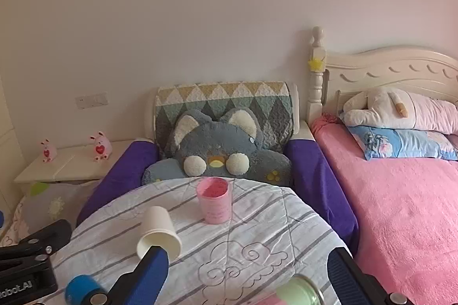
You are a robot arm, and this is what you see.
(1) Pushed sideways the short way to the frame's border, which border does the white paper cup at pixel (x=158, y=232) hit, left or right?
Solution: left
(2) In a left-right mirrored copy of this photo, which side shows the white paper cup at pixel (x=158, y=232), right or left?
Solution: right
